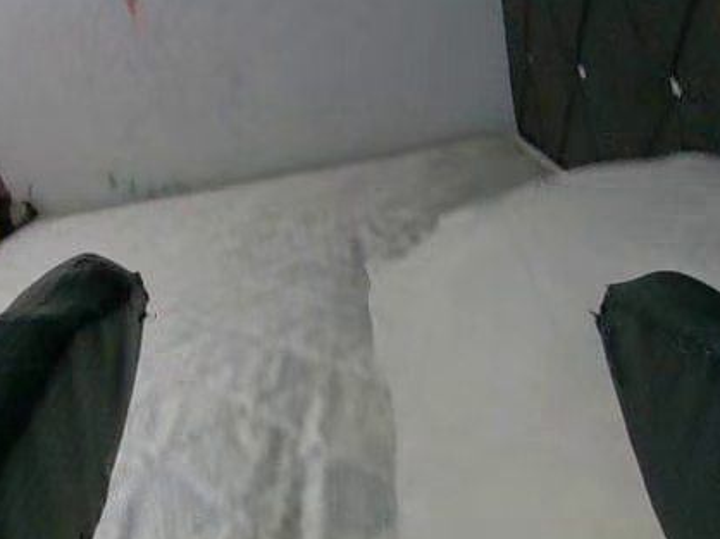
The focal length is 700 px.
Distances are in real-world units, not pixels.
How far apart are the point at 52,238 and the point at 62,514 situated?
1352 millimetres

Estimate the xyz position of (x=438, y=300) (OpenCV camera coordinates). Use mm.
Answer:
(51, 21, 474)

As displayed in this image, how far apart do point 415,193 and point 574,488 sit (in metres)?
0.893

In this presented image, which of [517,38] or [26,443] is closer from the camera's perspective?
[26,443]

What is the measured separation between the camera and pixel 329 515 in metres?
0.488

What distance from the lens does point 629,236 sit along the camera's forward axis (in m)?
0.407

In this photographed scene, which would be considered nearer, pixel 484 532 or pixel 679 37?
pixel 484 532

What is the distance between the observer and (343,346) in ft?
2.342

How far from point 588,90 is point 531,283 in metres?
0.600

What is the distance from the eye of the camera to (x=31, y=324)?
0.236ft

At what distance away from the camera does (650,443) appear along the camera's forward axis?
0.094m

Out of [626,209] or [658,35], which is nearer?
[626,209]

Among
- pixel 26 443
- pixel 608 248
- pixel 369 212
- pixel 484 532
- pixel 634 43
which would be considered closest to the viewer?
pixel 26 443

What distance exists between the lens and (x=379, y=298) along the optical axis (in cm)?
65.8

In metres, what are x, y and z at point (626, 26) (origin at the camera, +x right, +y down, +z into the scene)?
(0.285, -0.261, 0.773)

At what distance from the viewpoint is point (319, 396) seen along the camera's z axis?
2.080 feet

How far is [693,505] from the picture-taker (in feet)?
0.276

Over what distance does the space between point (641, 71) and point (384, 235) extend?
0.387 meters

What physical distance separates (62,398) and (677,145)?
28.86 inches

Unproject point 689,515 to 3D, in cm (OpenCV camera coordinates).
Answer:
(3.9, 2.9, 8.5)

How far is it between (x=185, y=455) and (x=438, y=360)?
26.8 centimetres

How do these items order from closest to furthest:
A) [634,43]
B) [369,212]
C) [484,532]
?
1. [484,532]
2. [634,43]
3. [369,212]

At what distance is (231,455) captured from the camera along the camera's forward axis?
1.865 feet
